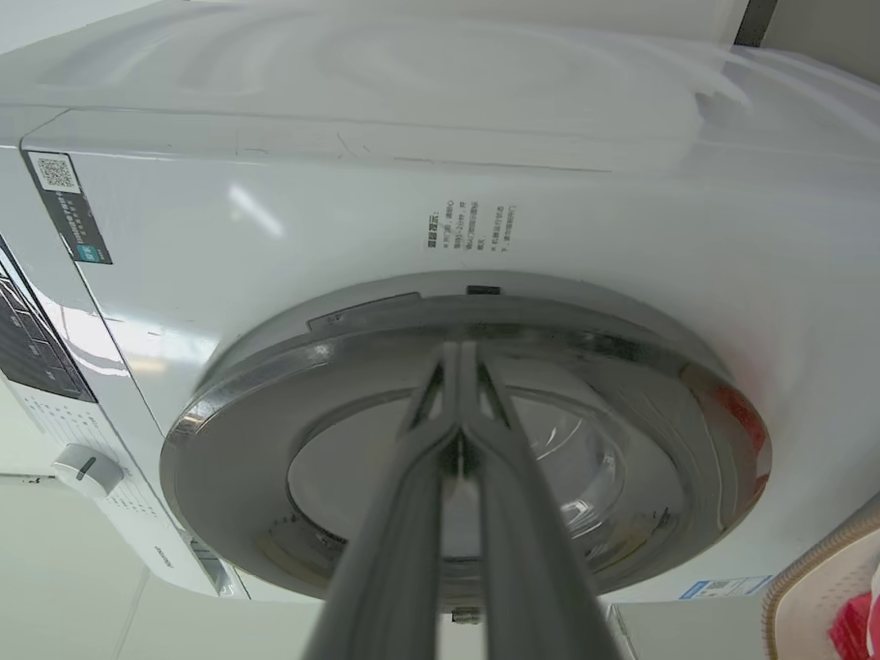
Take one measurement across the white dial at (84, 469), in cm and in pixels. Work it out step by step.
True size ~ 4.9 cm
Edges: (61, 455), (114, 487)
Size in pixels = sqrt((114 - 61)**2 + (487 - 455)**2) = 62 px
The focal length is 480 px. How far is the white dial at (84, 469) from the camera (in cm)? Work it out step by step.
Distance from the camera = focal length * true size / size in pixels = 480 * 4.9 / 62 = 37.9 cm
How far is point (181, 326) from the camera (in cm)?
29.4
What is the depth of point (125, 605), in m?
1.168
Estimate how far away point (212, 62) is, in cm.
33.4
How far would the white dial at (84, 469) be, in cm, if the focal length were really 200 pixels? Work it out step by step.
Distance from the camera = focal length * true size / size in pixels = 200 * 4.9 / 62 = 15.8 cm
